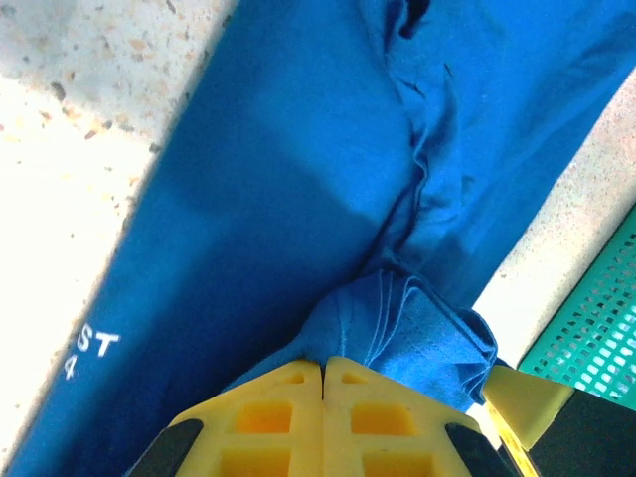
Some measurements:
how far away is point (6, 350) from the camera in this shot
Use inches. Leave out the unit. 4.3
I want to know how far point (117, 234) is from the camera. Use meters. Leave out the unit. 0.113
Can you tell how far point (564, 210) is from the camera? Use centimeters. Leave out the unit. 31.7
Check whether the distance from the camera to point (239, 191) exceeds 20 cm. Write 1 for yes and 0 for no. 0
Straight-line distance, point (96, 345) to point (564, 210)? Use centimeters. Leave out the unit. 34.2
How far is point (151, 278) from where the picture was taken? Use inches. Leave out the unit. 4.7
